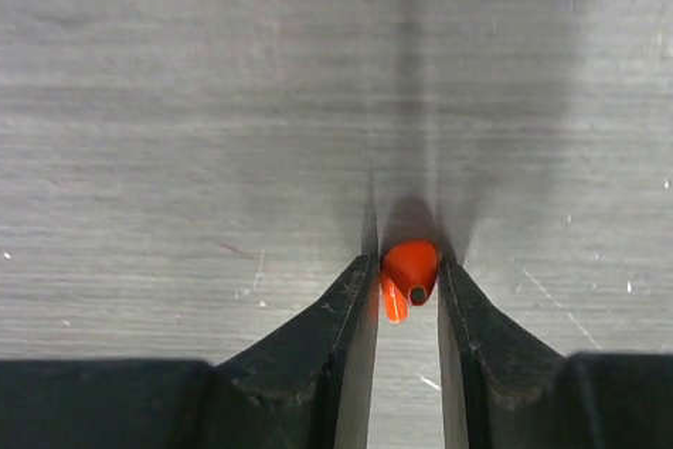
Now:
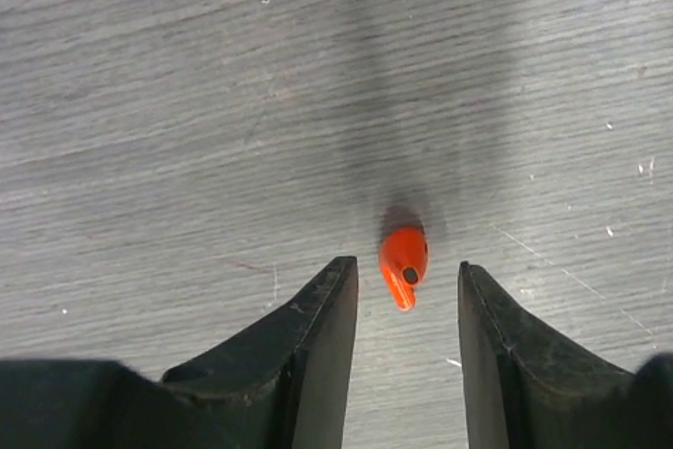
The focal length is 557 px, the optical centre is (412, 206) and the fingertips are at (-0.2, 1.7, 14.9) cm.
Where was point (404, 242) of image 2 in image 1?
[415, 257]
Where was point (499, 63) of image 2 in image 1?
[575, 95]
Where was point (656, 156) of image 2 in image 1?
out of view
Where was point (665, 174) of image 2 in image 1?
out of view
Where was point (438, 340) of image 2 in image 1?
[418, 358]
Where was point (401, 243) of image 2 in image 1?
[412, 257]
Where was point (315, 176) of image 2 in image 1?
[334, 170]
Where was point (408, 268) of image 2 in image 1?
[418, 287]
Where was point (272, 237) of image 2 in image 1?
[268, 224]
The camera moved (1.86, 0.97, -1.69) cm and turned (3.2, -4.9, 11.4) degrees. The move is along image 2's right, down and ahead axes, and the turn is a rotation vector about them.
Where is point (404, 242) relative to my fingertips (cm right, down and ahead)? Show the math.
In image 1: (415, 257)
Lens distortion: small
With the camera's turn undone = (415, 257) rotated by (-3.2, 4.9, -11.4) degrees = (476, 282)
Parallax in x = 476 - 404 = 72 px
Pixels from centre = 476 - 412 = 64 px
Depth = (focal length * move right - pixels from centre * move ahead) / parallax = (557 * 1.86 - 64 * (-1.69)) / 72 = (1036.02 - (-108.16)) / 72 = 1144.18 / 72 = 15.9 cm
Right of the camera = (x - centre x) * depth / focal length = (404 - 412) * 15.9 / 557 = -0.2 cm
Down from the camera = (y - centre y) * depth / focal length = (242 - 206) * 15.9 / 557 = 1.0 cm
Offset = (right, down, depth) - fingertips = (-0.2, 1.0, 15.9) - (-0.2, 1.7, 14.9) = (0.0, -0.7, 1.0) cm
Is that point where the fingertips would close? maybe
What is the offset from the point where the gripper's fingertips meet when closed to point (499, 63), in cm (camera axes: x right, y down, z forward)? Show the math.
In image 1: (575, 95)
Lens distortion: small
With the camera's turn undone = (575, 95) rotated by (-3.2, 4.9, -11.4) degrees = (603, 89)
Parallax in x = 603 - 499 = 104 px
Pixels from centre = 603 - 412 = 191 px
Depth = (focal length * move right - pixels from centre * move ahead) / parallax = (557 * 1.86 - 191 * (-1.69)) / 104 = (1036.02 - (-322.79)) / 104 = 1358.81 / 104 = 13.1 cm
Right of the camera = (x - centre x) * depth / focal length = (499 - 412) * 13.1 / 557 = 2.0 cm
Down from the camera = (y - centre y) * depth / focal length = (63 - 206) * 13.1 / 557 = -3.4 cm
Offset = (right, down, depth) - fingertips = (2.0, -3.4, 13.1) - (-0.2, 1.7, 14.9) = (2.2, -5.1, -1.8) cm
Is that point where the fingertips would close? no
